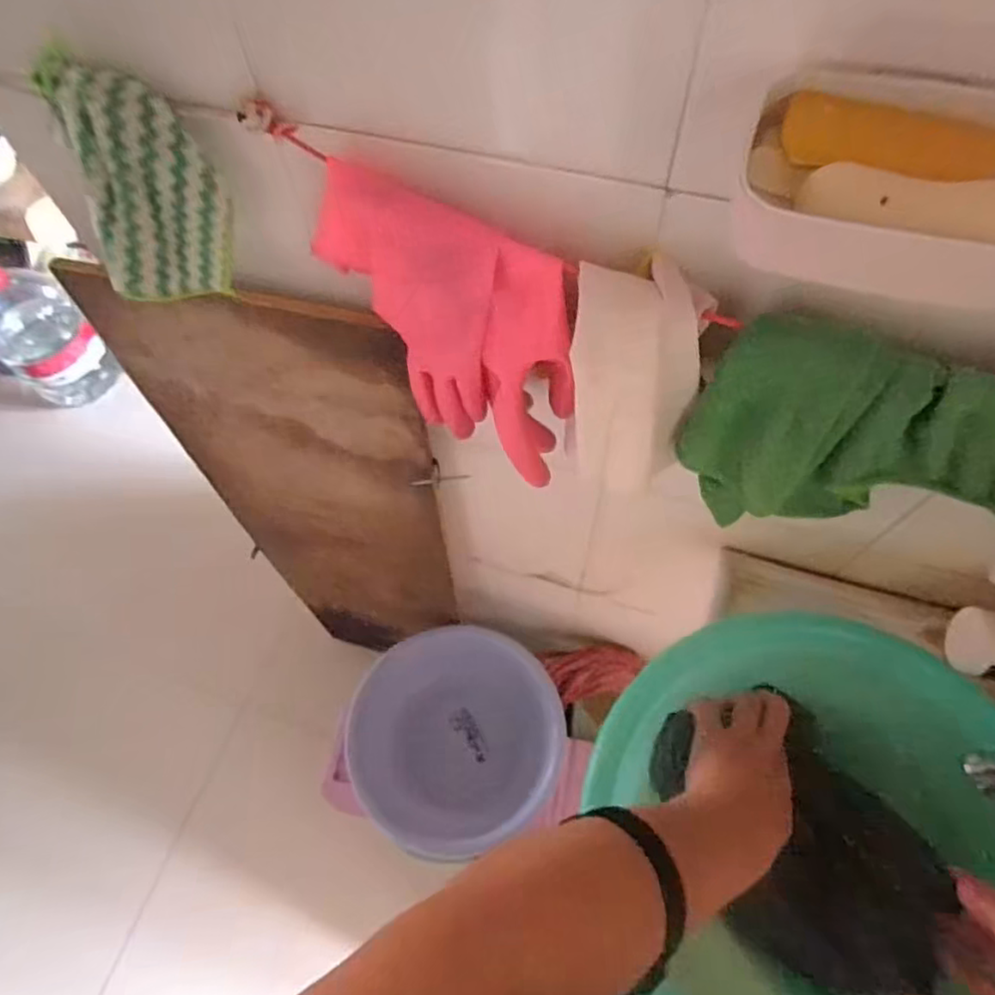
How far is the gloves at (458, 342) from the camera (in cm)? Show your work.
Opposite edges: (328, 159), (544, 485)
Actual span ~ 26.8 cm
Apparent span = sqrt((544 - 328)**2 + (485 - 159)**2) = 391 px
Focal length ~ 640 px
Depth = focal length * actual span / apparent span = 640 * 26.8 / 391 = 43.9 cm
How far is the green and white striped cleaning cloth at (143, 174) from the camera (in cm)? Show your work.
Opposite edges: (61, 48), (163, 302)
Actual span ~ 18.4 cm
Apparent span = sqrt((163 - 61)**2 + (302 - 48)**2) = 274 px
Depth = focal length * actual span / apparent span = 640 * 18.4 / 274 = 43.0 cm
